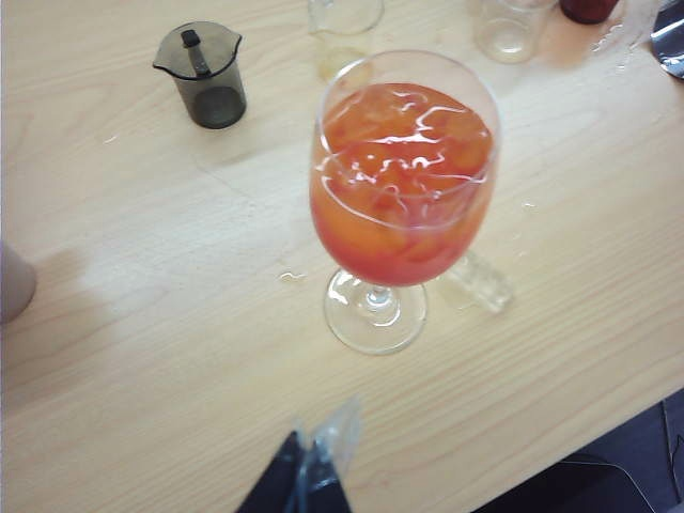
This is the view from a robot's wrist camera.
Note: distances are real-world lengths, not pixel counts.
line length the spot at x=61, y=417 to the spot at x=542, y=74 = 0.46 m.
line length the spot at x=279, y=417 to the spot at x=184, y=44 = 0.29 m.
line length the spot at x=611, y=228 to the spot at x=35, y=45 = 0.52 m.
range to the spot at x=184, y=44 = 0.38 m.
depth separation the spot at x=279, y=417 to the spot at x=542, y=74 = 0.12 m.
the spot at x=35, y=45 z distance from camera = 0.44 m.
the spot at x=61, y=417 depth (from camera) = 0.31 m.
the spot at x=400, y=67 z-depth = 0.44 m.
